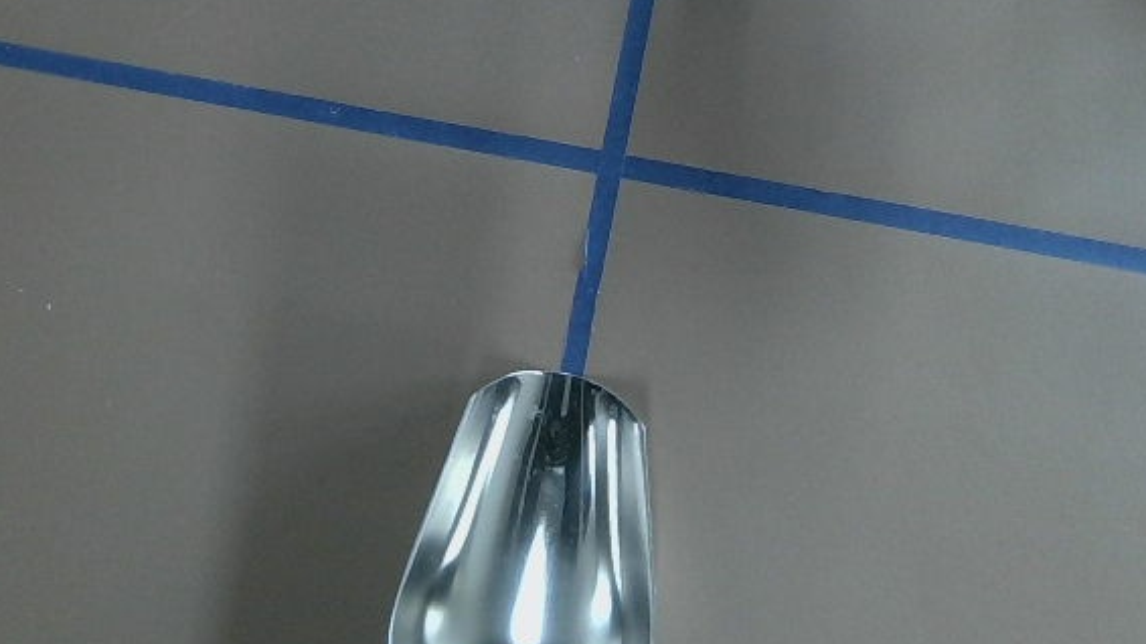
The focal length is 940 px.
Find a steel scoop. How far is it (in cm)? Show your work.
Location: (525, 596)
Edges: (407, 568), (650, 568)
Apparent size = 650 - 407 = 243 px
Physical size ~ 9.4 cm
Depth = focal length * physical size / apparent size = 940 * 9.4 / 243 = 36.4 cm
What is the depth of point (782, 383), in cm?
38.8
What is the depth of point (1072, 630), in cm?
38.3
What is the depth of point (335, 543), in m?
0.386
